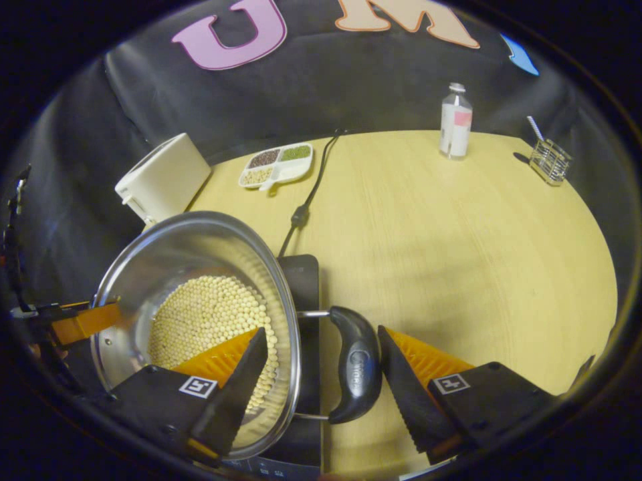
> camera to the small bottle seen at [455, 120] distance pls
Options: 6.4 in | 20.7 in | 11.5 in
11.5 in
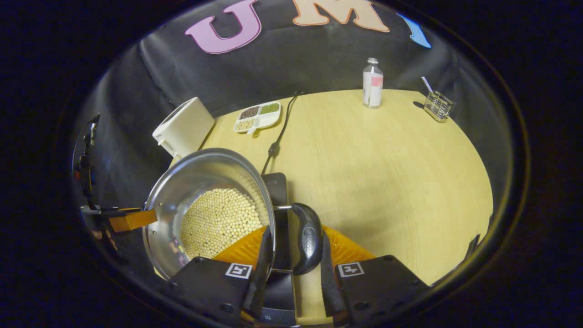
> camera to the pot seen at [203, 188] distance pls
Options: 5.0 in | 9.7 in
9.7 in
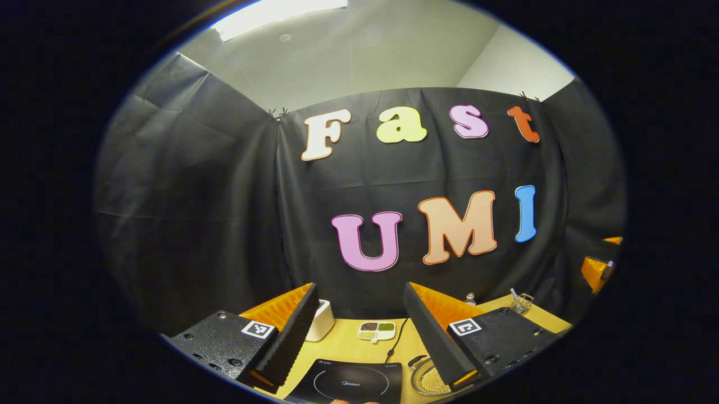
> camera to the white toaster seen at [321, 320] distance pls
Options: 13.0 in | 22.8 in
22.8 in
